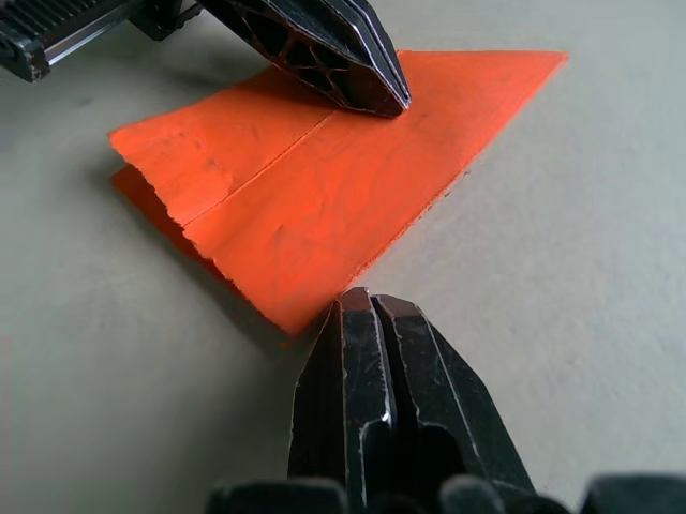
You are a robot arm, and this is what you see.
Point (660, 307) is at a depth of 10.6 centimeters.
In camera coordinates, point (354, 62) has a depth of 11.5 centimeters.
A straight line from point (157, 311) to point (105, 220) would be 3.3 centimeters long.
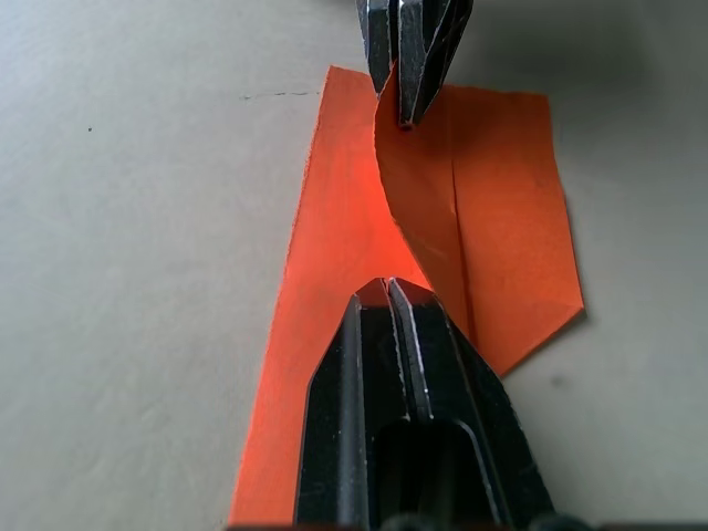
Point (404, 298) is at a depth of 7.9 centimeters.
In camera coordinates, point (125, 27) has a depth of 15.5 centimeters.
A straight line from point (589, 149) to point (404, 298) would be 9.9 centimeters long.
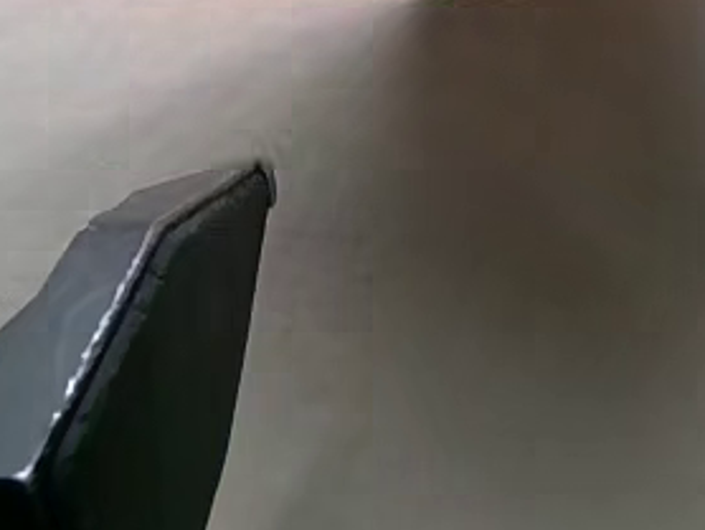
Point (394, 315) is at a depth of 13.9 centimeters.
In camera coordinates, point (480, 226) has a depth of 14.8 centimeters.
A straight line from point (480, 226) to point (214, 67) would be 4.8 centimeters long.
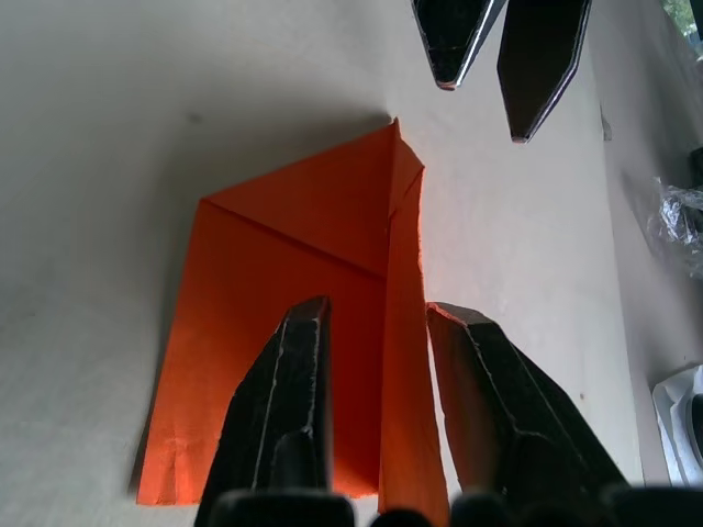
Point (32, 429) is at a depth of 8.9 centimeters.
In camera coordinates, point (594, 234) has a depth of 28.2 centimeters.
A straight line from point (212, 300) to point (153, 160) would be 4.1 centimeters long.
